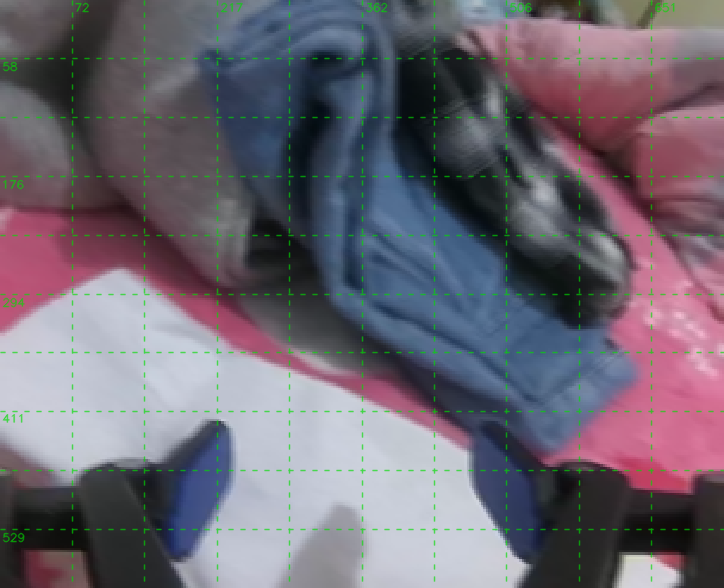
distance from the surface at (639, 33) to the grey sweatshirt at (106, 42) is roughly 800 millimetres
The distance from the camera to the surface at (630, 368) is 345 millimetres.
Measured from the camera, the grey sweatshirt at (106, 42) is 207 millimetres away.
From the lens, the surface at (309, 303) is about 268 millimetres away.
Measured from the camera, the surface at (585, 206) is 386 millimetres away.
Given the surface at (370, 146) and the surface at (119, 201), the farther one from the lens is the surface at (119, 201).
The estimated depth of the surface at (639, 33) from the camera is 783 millimetres.
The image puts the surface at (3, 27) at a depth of 183 millimetres.
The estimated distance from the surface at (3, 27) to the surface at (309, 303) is 165 millimetres.
